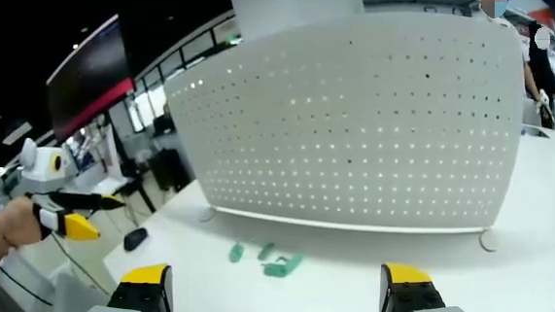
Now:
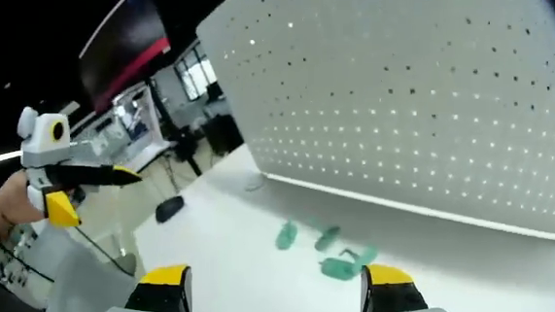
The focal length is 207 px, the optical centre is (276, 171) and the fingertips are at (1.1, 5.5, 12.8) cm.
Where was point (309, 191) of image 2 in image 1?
[252, 220]
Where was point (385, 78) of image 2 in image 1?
[325, 121]
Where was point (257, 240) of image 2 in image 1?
[212, 259]
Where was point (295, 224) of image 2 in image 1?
[242, 244]
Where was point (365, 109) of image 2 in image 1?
[306, 145]
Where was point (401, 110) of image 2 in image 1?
[338, 144]
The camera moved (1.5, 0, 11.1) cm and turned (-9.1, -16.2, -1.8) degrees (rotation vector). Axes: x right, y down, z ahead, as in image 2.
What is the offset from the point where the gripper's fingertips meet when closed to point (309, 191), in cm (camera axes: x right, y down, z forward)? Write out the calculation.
In image 1: (252, 220)
Lens distortion: small
Without the rotation = (252, 220) rotated by (9.1, 16.2, 1.8) degrees = (310, 186)
Disparity in y = 186 - 191 = -5 px, too small to triangulate
Depth: about 38.6 cm
Right of the camera: about 6.3 cm
Down from the camera: about 3.9 cm
From the fingertips = (right, down, depth) - fingertips = (6.3, 3.9, 38.6) - (1.1, 5.5, 12.8) = (5.2, -1.6, 25.8) cm
Between the fingers? no
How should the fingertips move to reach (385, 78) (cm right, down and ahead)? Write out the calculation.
In image 1: (325, 121)
Lens distortion: too large to triangulate
Depth: about 18.5 cm
Right of the camera: about 11.9 cm
Down from the camera: about -10.2 cm
From the fingertips = (right, down, depth) - fingertips = (11.9, -10.2, 18.5) - (1.1, 5.5, 12.8) = (10.8, -15.7, 5.7) cm
Between the fingers? no
